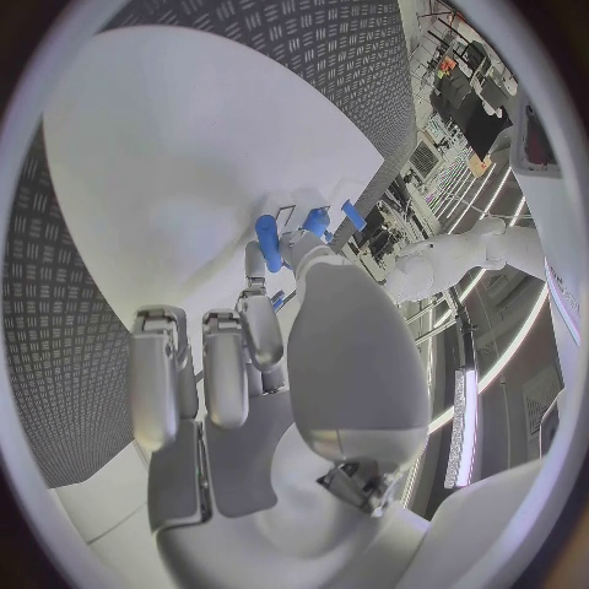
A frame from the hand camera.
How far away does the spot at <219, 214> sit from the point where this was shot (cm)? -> 8.7 cm
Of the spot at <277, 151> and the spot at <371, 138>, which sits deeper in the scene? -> the spot at <371, 138>
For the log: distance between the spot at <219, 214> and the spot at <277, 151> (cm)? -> 4.6 cm
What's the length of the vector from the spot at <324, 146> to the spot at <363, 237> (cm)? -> 182.4 cm
